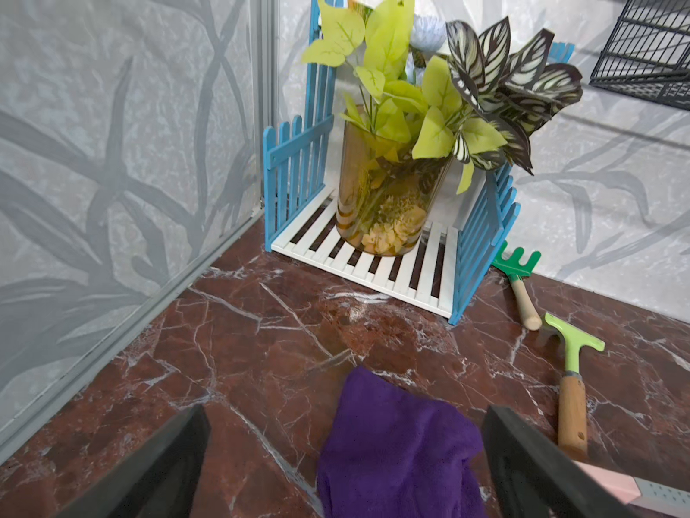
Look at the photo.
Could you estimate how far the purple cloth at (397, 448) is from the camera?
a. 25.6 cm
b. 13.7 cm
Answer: a. 25.6 cm
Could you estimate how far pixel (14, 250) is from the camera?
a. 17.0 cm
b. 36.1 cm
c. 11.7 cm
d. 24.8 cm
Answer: d. 24.8 cm
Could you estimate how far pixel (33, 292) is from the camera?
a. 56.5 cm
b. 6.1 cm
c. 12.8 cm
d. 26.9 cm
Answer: d. 26.9 cm
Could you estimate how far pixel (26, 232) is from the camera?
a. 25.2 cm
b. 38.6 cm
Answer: a. 25.2 cm
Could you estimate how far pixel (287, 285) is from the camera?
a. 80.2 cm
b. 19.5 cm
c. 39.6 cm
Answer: c. 39.6 cm
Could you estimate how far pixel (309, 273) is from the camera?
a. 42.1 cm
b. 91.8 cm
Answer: a. 42.1 cm
